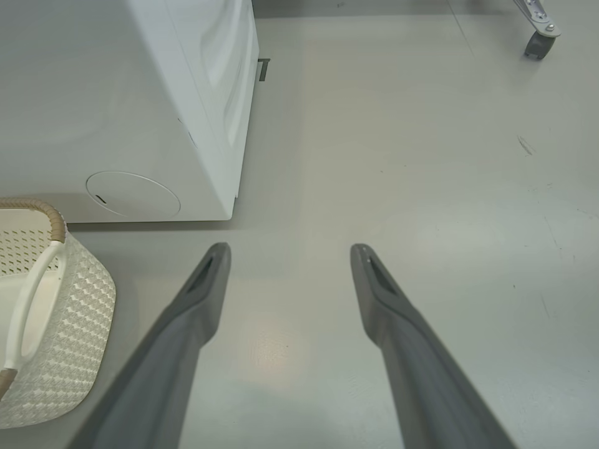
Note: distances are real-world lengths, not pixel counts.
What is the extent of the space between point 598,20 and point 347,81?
611mm

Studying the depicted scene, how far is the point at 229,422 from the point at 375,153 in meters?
0.412

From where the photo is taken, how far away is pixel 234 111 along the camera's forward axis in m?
0.423

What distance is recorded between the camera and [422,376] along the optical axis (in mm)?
64

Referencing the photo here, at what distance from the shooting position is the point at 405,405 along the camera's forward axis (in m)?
0.067

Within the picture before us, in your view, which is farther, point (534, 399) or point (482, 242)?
point (482, 242)

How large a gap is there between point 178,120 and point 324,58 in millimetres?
477

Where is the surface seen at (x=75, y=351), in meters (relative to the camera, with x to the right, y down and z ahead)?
(-0.218, 0.124, 0.278)

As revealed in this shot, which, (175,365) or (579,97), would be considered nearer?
(175,365)

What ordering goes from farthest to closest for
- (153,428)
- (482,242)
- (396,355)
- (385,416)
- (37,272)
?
(482,242), (385,416), (37,272), (396,355), (153,428)

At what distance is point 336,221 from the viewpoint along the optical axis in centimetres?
42.5

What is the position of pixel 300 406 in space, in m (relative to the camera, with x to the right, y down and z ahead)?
(0.001, 0.185, 0.310)

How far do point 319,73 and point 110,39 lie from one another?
1.559ft

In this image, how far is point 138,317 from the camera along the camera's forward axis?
360 mm

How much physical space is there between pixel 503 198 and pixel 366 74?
336 millimetres

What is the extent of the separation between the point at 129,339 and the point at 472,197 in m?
0.486

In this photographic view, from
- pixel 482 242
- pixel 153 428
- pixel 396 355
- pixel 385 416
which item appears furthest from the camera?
pixel 482 242

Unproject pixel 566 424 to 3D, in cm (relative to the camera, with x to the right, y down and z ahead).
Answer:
(25.7, 19.3, 29.7)

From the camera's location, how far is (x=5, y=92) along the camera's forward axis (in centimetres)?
21.9

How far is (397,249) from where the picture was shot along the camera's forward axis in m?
0.402

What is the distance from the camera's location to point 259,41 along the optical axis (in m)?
0.669

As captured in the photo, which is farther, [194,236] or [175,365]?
[194,236]

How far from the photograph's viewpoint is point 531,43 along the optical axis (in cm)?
59.5
